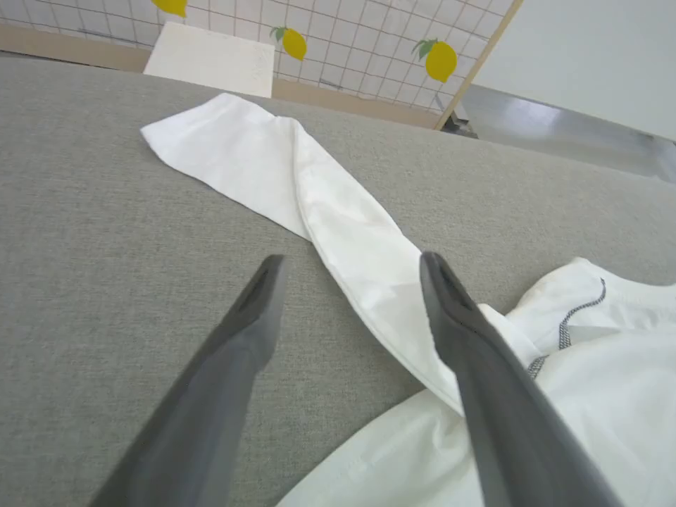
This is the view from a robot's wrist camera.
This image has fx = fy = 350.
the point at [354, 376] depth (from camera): 20 centimetres
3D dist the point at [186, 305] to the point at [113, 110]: 18 centimetres
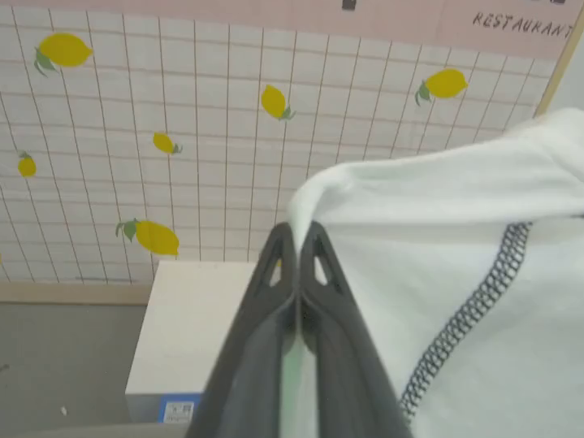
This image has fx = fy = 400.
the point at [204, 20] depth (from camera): 56 centimetres
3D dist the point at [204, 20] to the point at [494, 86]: 48 centimetres
